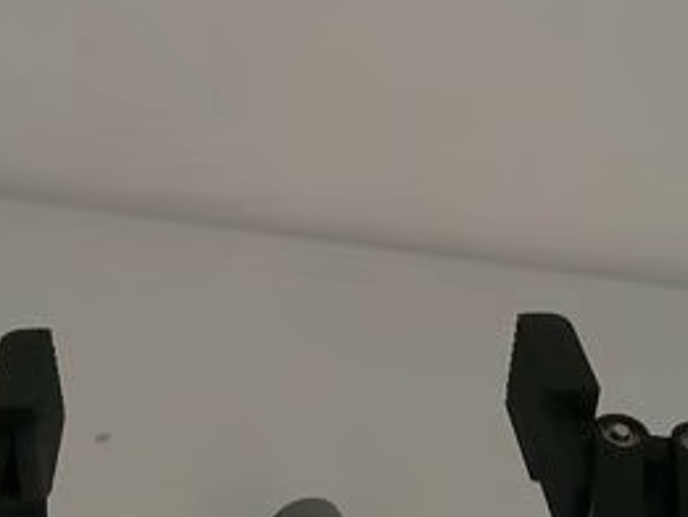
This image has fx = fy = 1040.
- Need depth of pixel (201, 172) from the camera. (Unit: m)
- ~0.493 m
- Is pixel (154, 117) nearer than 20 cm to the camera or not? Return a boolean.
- false
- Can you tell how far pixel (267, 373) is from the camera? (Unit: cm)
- ~41.4 cm
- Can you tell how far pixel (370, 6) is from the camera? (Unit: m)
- ~0.440 m
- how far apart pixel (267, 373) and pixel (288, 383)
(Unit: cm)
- ~1.0 cm
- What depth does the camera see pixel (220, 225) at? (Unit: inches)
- ~19.8 in
